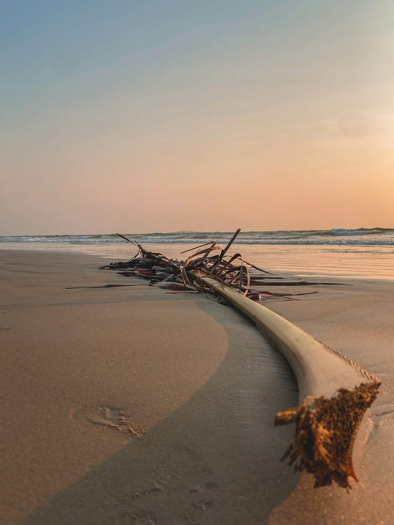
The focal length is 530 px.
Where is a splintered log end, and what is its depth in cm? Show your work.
Position in the image: (328, 433)
Edges: (308, 471), (377, 379)
Size in the image = √((377 - 308)² + (471 - 379)²) = 115 px
True size ≈ 16.0 cm
Distance = focal length · true size / size in the image = 530 · 16.0 / 115 = 73.7 cm
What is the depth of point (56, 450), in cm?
90.0
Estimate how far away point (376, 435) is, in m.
0.977
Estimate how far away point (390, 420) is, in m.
1.032
